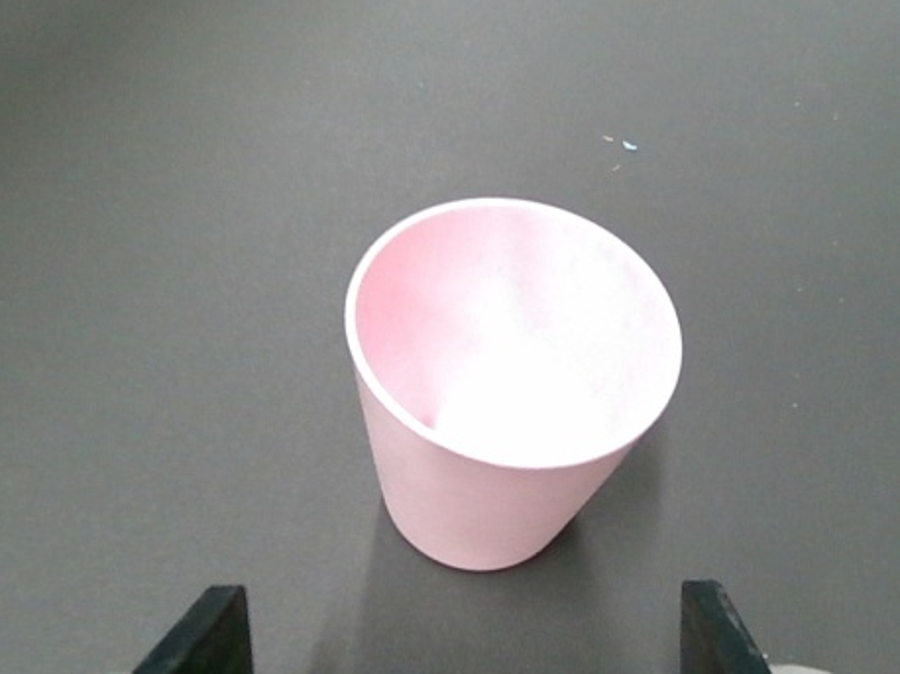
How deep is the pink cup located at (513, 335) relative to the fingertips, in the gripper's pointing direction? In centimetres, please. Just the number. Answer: 6
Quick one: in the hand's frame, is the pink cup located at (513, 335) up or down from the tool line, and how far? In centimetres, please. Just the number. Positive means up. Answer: 6
